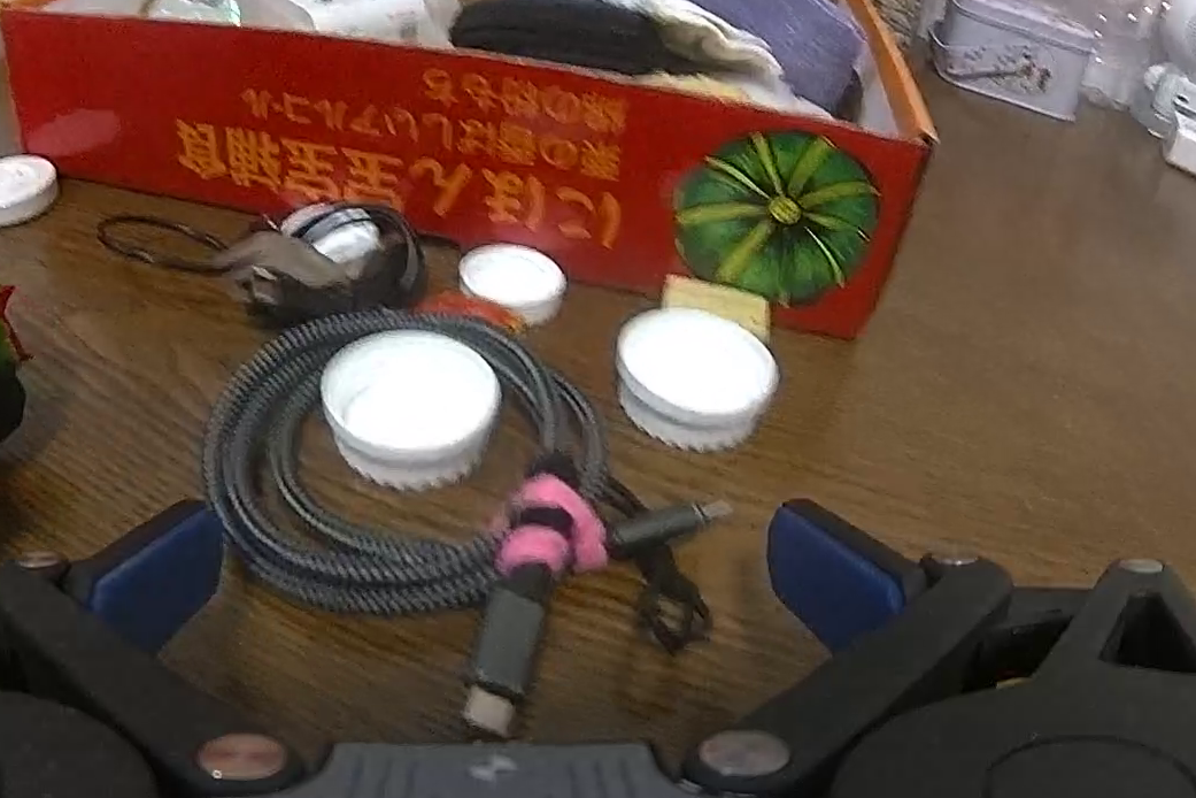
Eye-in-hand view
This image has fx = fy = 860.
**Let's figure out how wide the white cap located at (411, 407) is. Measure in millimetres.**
about 41 millimetres

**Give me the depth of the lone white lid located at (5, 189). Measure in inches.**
about 11.2 inches

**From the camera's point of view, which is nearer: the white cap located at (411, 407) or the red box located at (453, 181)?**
the white cap

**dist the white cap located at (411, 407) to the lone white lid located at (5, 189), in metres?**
about 0.198 metres

